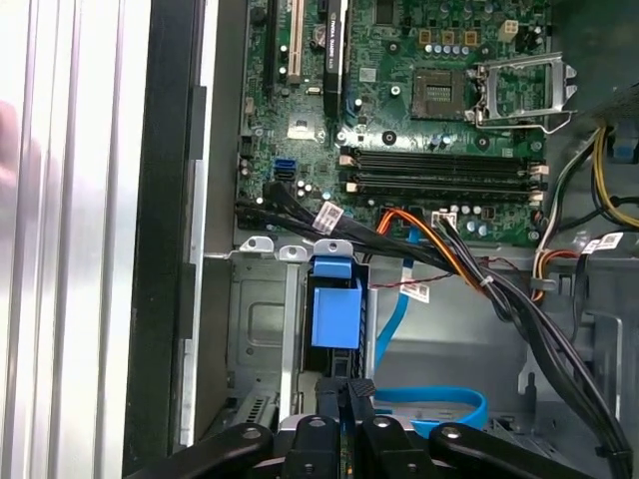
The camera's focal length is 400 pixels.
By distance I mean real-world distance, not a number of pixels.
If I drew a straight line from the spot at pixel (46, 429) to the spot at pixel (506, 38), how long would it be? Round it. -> 50 centimeters or so.
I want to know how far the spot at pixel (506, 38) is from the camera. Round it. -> Depth: 31 centimeters.
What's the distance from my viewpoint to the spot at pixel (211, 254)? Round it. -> That's 18 centimeters.
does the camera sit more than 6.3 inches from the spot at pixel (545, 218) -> Yes.
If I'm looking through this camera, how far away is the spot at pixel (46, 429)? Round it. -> It's roughly 34 centimeters from the lens.
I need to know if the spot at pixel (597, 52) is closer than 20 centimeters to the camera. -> No.
